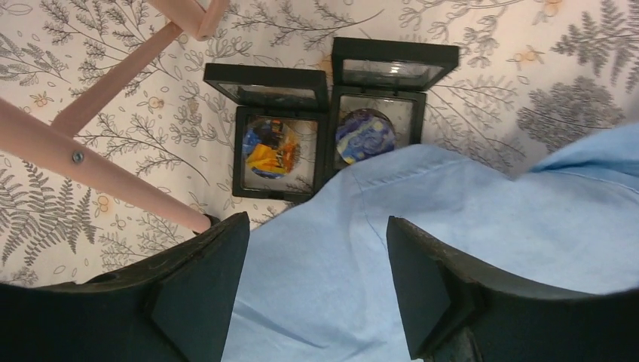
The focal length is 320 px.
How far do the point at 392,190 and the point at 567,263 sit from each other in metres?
0.124

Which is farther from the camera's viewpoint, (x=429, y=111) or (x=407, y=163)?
(x=429, y=111)

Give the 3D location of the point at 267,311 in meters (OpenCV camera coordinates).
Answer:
(-0.043, 0.102, 0.258)

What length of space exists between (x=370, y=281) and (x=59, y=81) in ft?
0.973

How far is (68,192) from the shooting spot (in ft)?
0.885

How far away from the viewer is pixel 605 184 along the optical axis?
19.4 cm

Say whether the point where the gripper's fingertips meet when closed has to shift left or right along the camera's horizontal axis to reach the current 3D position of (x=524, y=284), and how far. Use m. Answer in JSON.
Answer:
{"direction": "right", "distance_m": 0.048}

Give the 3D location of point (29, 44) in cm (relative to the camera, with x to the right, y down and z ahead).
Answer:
(-23.3, -11.2, 25.6)

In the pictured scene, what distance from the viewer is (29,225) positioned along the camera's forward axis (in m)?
0.275

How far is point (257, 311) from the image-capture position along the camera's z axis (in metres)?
0.257

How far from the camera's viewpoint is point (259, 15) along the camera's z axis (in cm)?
24.3

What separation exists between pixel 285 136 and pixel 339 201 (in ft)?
0.207

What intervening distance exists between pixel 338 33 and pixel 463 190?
0.475 feet

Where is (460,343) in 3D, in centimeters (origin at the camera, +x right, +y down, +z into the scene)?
(3.2, 3.6, 7.3)

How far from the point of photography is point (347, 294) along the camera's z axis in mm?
258

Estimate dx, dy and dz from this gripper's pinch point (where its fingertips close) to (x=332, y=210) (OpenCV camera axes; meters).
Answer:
(0.011, 0.001, 0.101)

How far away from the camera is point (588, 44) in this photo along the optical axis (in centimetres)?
23.2

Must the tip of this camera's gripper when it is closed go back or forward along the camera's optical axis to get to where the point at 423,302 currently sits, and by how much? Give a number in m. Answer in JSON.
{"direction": "back", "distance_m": 0.052}

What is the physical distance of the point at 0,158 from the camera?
269 millimetres

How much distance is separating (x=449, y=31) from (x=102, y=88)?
0.226 metres

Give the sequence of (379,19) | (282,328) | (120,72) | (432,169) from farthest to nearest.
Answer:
(282,328) > (379,19) > (432,169) > (120,72)

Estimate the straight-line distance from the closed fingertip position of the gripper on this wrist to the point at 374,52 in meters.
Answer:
0.097

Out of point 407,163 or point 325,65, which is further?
point 325,65

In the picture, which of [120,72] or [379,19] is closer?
[120,72]

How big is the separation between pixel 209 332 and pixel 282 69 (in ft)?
0.440

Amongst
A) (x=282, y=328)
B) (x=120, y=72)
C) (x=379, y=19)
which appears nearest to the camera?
(x=120, y=72)

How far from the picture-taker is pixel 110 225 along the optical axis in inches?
10.67
